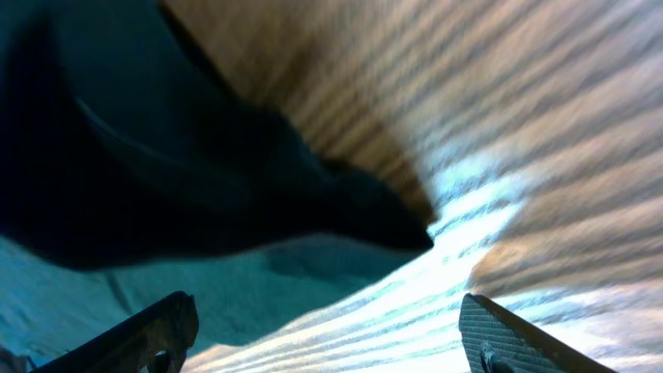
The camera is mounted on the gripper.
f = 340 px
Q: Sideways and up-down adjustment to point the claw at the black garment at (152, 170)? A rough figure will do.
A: 6 cm left; 3 cm up
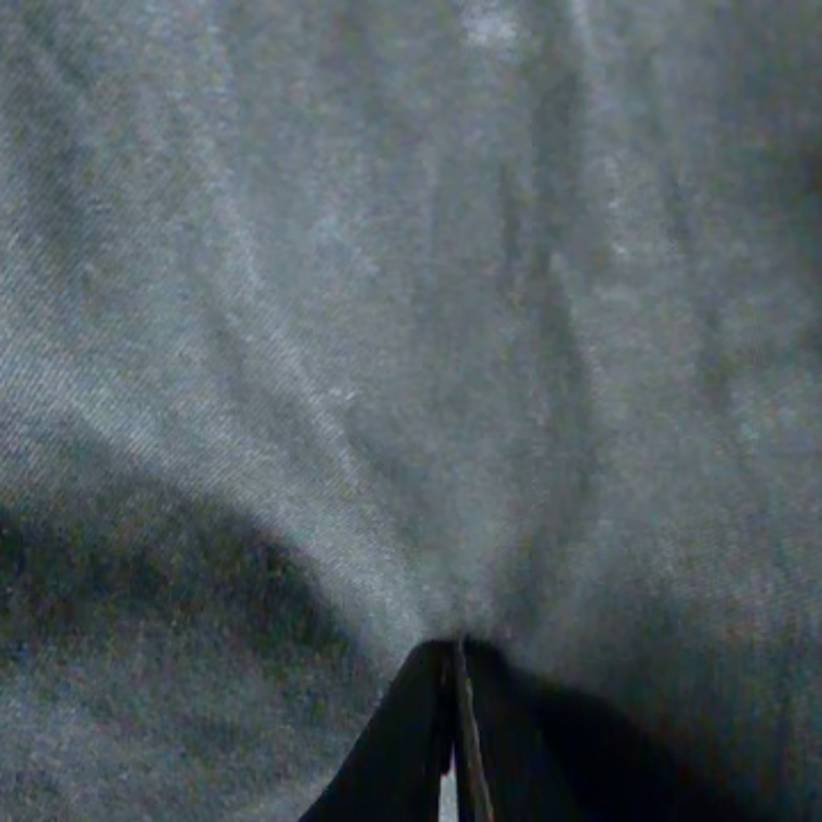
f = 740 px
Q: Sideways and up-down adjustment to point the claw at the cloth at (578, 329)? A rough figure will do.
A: 1 cm right; 5 cm up
